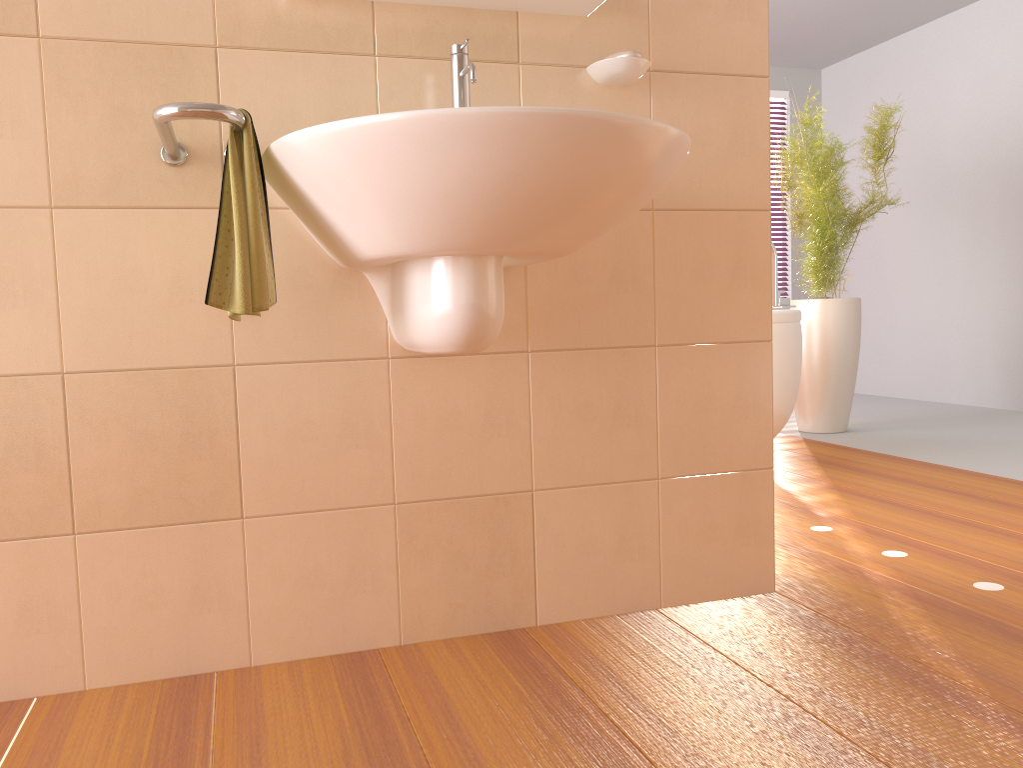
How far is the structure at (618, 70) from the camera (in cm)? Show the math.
Edges: (594, 80), (647, 59)
Actual size ≈ 10.6 cm
Size in the image = √((647 - 594)² + (80 - 59)²) = 57 px
Focal length ≈ 890 px
Depth = focal length × actual size / size in the image = 890 × 10.6 / 57 = 165.5 cm
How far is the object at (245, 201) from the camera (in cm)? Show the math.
Edges: (249, 113), (222, 310)
Actual size ≈ 30.4 cm
Size in the image = √((249 - 222)² + (310 - 113)²) = 199 px
Depth = focal length × actual size / size in the image = 890 × 30.4 / 199 = 136.0 cm
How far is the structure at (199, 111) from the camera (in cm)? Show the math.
Edges: (153, 122), (245, 122)
Actual size ≈ 13.8 cm
Size in the image = 245 - 153 = 92 px
Depth = focal length × actual size / size in the image = 890 × 13.8 / 92 = 133.5 cm
